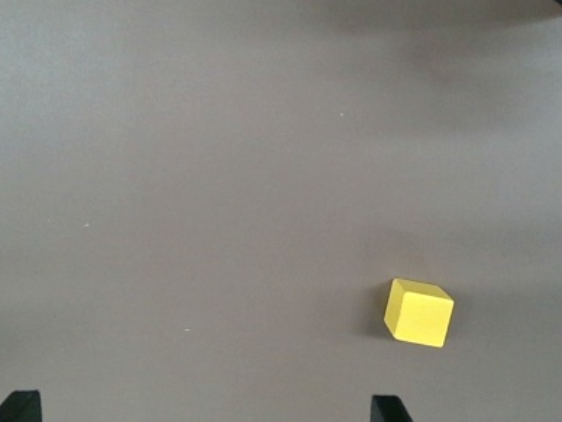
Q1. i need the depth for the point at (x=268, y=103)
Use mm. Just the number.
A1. 554

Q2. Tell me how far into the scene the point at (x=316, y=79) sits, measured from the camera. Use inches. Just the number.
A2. 21.7

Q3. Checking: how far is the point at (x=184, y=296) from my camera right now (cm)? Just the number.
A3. 58.4

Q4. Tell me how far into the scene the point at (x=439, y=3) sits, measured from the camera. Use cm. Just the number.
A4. 54.4

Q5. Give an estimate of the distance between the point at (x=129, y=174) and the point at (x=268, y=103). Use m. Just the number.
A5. 0.157

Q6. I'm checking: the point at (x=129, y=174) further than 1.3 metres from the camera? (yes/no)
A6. No

